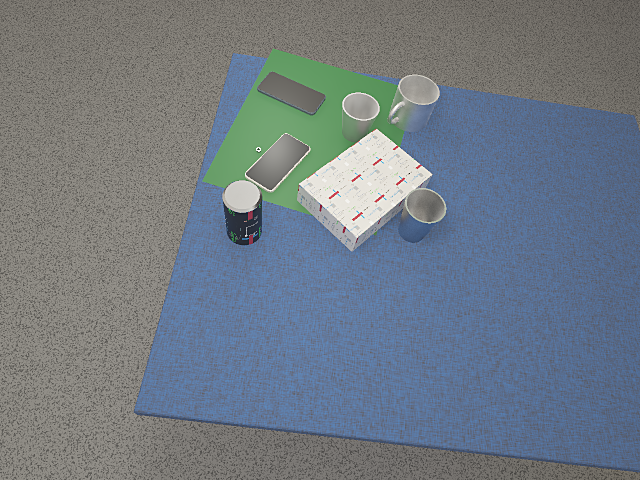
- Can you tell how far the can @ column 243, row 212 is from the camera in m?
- About 0.769 metres
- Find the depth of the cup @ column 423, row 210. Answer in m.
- About 0.908 metres
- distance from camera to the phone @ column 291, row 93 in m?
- About 1.065 metres
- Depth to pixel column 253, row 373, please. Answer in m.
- About 0.760 metres
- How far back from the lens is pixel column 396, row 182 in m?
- About 0.912 metres
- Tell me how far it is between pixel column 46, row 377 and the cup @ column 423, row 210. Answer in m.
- About 1.116 metres
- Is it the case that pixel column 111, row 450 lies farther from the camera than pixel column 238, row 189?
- Yep
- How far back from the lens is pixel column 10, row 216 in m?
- About 1.510 metres
